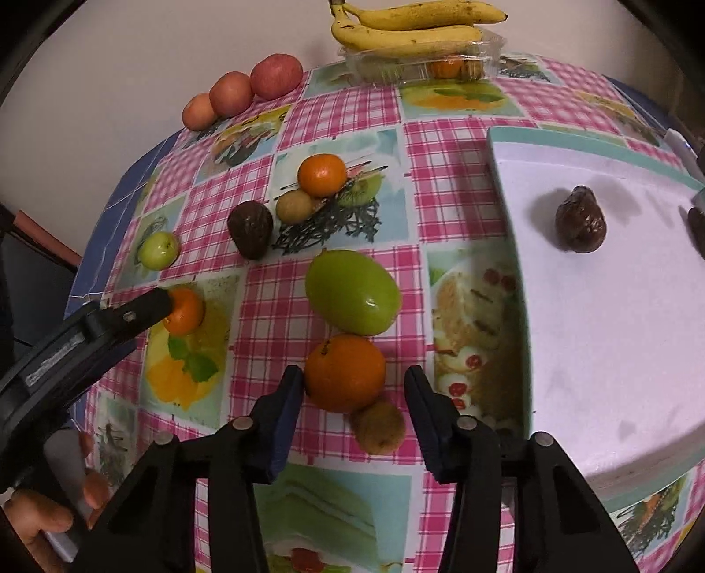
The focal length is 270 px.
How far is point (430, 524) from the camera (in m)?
0.098
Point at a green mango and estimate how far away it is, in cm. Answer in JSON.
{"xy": [351, 289], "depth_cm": 11.9}
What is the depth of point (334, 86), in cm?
25.9
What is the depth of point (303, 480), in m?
0.123
